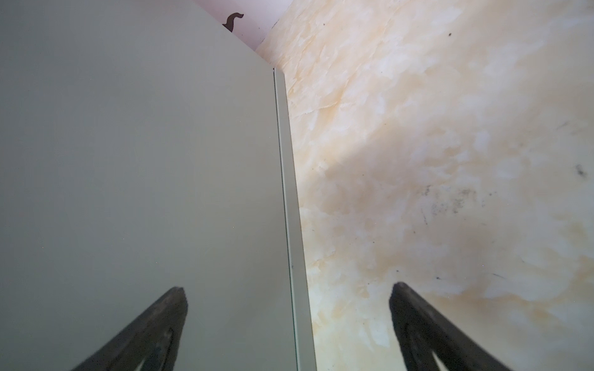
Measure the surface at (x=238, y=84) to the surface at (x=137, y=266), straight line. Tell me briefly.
approx 20.1 centimeters
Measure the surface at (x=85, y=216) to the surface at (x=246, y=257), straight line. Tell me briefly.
approx 10.4 centimeters
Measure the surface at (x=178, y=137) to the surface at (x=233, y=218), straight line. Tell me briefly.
approx 7.6 centimeters
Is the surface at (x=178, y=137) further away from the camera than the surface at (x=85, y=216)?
Yes
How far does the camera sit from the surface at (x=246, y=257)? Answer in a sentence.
The surface at (x=246, y=257) sits about 17.4 centimeters away.
